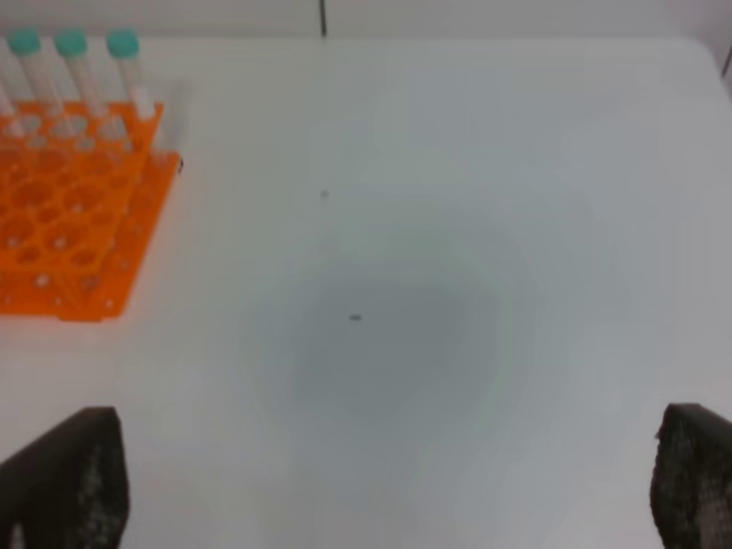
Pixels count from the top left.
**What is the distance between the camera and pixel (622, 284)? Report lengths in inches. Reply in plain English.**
About 19.2 in.

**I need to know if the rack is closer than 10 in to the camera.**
No.

